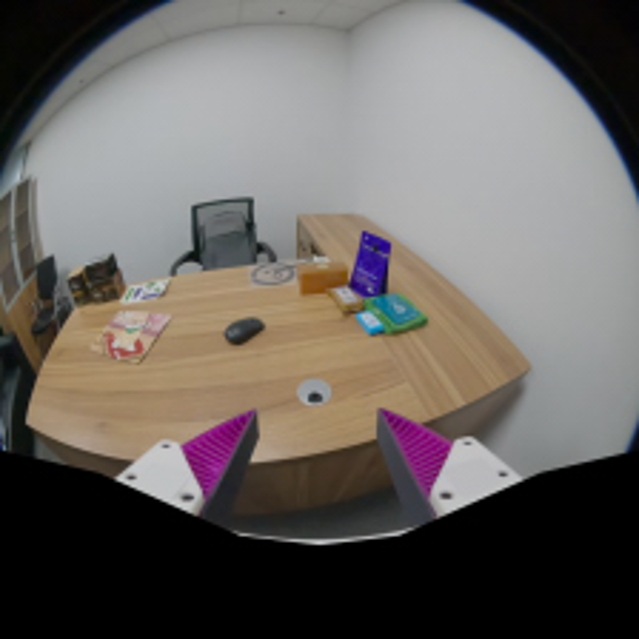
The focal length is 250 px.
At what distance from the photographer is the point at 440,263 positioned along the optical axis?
103.2cm

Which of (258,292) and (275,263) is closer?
(258,292)

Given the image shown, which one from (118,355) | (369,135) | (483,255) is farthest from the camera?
(369,135)

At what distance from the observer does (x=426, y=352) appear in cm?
60.0

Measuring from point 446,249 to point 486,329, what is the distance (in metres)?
0.440

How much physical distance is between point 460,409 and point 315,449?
33.7 cm

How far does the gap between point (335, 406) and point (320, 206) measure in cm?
187.1

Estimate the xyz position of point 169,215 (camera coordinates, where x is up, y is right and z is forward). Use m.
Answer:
(0.831, -1.211, 1.618)

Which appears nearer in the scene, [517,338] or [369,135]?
[517,338]

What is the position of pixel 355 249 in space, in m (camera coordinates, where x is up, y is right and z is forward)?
(0.316, 0.162, 1.113)

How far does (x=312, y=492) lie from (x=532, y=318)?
0.887 meters

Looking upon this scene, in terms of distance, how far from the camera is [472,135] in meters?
0.611

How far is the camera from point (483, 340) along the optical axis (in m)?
0.648

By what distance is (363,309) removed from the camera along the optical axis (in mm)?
719

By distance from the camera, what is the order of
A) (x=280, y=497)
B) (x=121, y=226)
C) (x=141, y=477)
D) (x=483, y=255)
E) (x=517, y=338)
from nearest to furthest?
(x=141, y=477) < (x=280, y=497) < (x=517, y=338) < (x=483, y=255) < (x=121, y=226)

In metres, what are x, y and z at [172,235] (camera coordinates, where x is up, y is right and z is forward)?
(0.688, -1.220, 1.722)

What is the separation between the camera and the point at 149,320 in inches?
24.86

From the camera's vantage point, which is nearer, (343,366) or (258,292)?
(343,366)

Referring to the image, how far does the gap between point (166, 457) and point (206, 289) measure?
78.8cm

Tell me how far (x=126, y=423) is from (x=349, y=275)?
83.4 cm

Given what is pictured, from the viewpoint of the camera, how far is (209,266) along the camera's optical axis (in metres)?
1.331

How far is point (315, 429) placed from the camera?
42.4 centimetres

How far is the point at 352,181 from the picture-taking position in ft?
5.639
